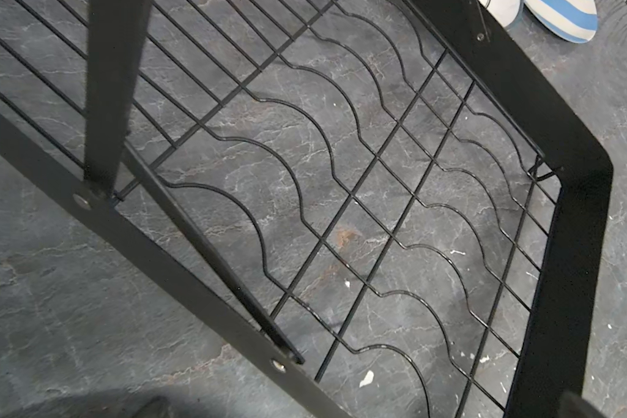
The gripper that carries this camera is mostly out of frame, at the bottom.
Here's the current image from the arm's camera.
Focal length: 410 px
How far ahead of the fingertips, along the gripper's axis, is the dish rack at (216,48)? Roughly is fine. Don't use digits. twenty centimetres
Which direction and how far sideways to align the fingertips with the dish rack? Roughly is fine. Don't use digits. nine centimetres to the left
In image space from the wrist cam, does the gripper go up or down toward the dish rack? up
